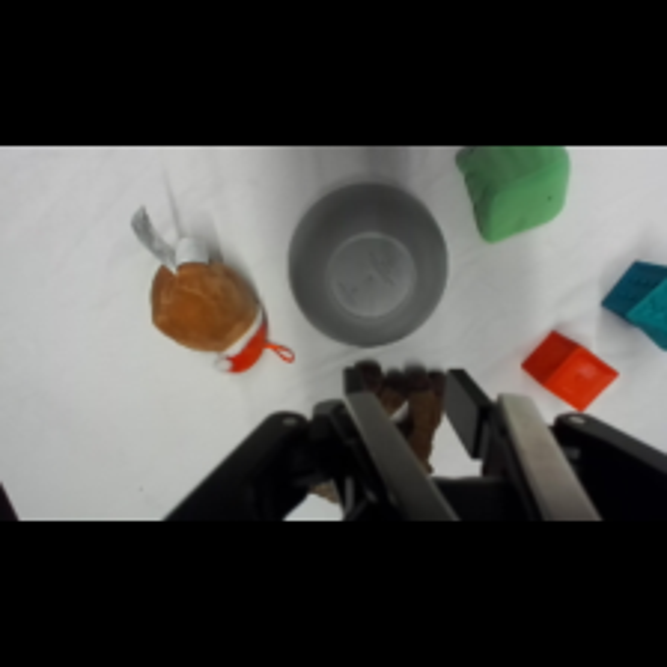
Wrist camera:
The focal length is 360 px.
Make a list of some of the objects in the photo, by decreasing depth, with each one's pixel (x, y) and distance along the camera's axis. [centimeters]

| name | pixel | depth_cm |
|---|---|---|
| brown stuffed toy | [424, 394] | 41.3 |
| red block | [567, 370] | 38.1 |
| green block | [513, 189] | 33.9 |
| gray bowl | [367, 263] | 33.9 |

